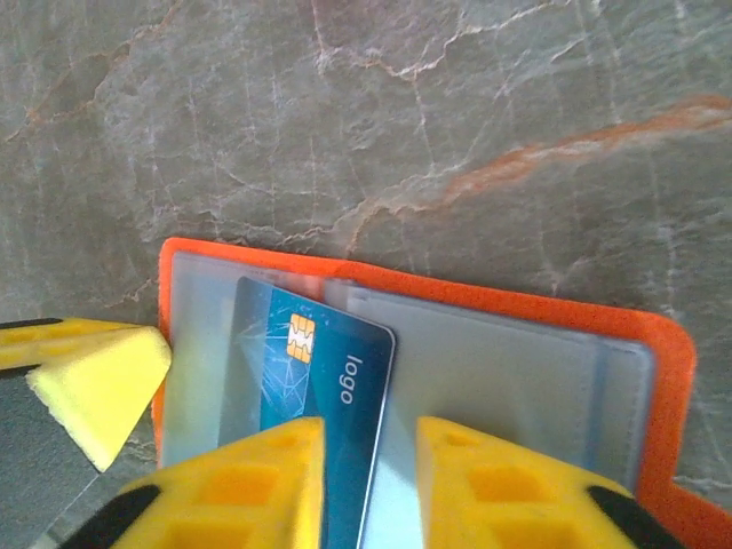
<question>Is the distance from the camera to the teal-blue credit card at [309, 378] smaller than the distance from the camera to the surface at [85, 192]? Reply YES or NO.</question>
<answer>YES</answer>
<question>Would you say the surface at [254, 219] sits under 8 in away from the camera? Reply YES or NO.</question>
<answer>YES</answer>
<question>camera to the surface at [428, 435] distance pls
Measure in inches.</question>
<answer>3.2 in</answer>
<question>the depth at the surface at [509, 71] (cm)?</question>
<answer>9.3 cm</answer>
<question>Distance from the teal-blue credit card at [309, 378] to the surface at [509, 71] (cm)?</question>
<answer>8.3 cm</answer>
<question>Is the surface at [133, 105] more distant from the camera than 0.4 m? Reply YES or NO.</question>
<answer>NO</answer>
